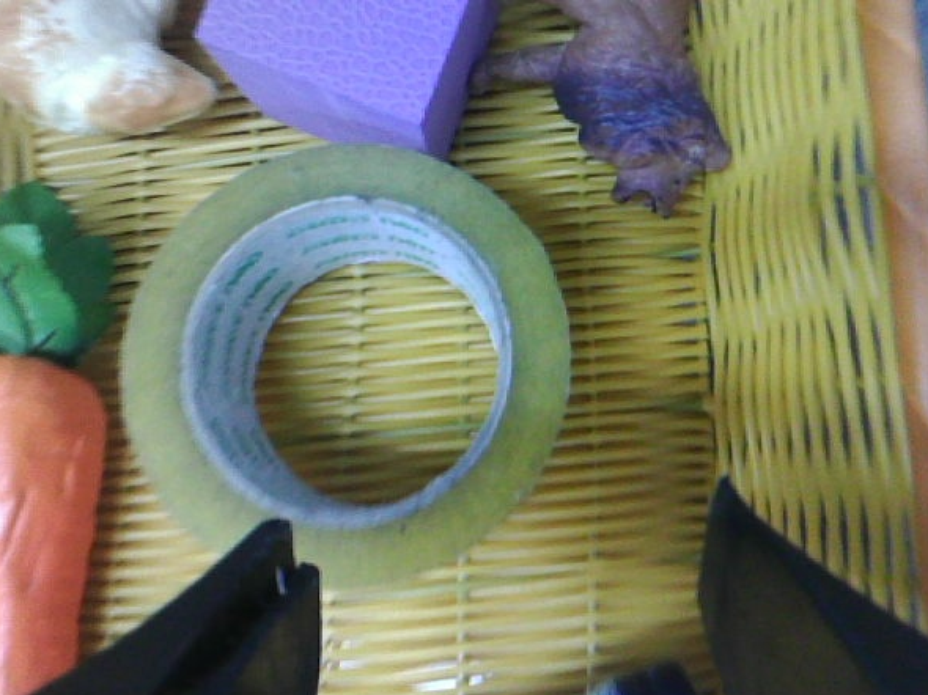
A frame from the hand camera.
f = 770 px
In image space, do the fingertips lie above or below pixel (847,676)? above
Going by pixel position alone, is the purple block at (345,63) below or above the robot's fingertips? above
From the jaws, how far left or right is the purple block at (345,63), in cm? 3.9 cm left
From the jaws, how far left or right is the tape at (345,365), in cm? 5.0 cm left
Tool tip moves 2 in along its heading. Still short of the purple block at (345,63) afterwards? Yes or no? yes
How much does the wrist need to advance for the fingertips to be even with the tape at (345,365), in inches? 5.2 in
